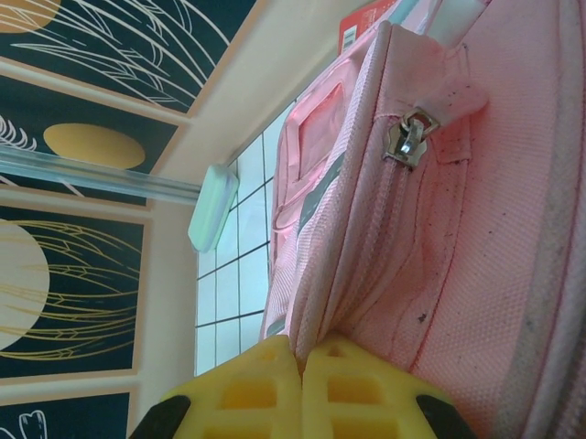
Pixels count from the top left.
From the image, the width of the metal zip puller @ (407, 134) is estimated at 0.4 inches.
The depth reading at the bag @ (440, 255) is 3.8 inches.
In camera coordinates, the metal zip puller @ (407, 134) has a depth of 3.4 inches.
